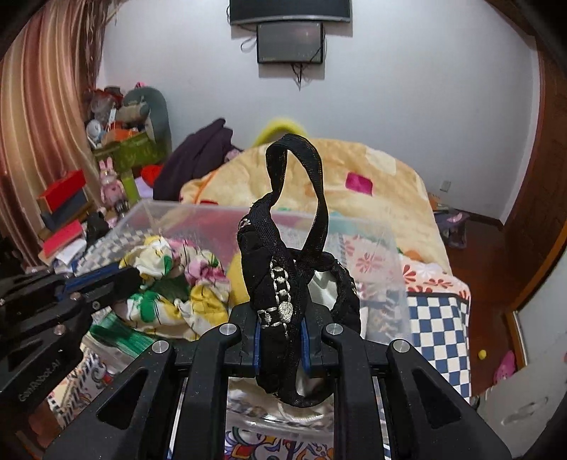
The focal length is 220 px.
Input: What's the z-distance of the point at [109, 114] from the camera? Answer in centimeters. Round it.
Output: 116 cm
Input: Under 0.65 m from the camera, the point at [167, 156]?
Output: no
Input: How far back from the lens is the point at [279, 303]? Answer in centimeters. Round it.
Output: 8 cm
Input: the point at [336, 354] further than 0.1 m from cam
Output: no
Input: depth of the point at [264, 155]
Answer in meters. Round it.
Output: 0.72 m
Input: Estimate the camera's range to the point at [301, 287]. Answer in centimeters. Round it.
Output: 9 cm
